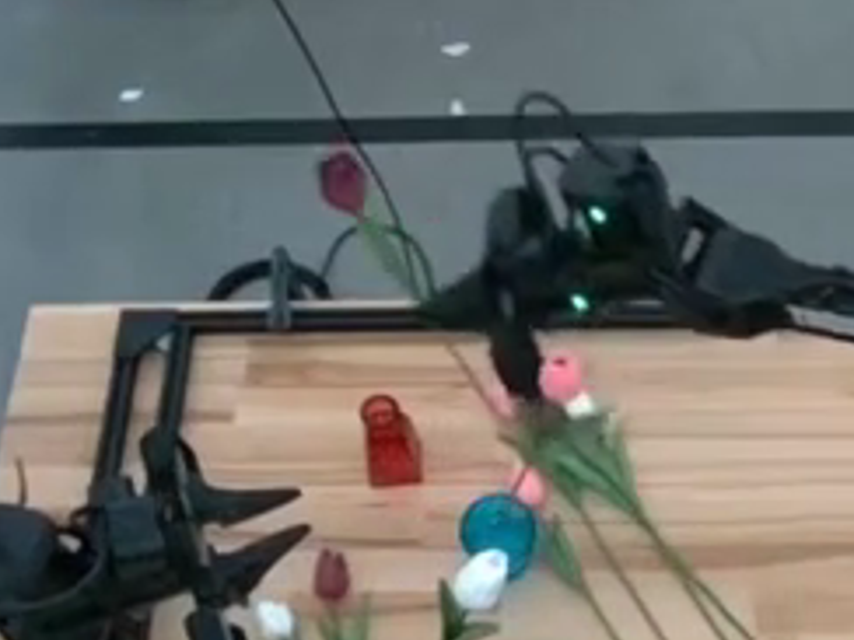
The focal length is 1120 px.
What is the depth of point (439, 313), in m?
0.90
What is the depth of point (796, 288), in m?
0.79
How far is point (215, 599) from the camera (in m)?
0.80
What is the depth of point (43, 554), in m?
0.74
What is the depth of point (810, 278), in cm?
79.5
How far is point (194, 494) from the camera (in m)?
0.81
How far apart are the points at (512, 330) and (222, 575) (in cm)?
27.4
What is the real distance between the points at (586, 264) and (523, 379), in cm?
10.3
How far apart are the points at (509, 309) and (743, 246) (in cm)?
18.8
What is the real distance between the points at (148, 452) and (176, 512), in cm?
4.9
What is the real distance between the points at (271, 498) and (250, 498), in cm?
1.5
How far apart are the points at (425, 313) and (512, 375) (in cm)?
11.8
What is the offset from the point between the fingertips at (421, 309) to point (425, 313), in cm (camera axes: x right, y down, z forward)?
0.4, 0.4, -0.5
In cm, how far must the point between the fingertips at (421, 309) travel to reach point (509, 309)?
8.4
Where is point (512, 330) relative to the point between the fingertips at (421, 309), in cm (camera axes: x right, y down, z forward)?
7.9, 2.8, -8.1
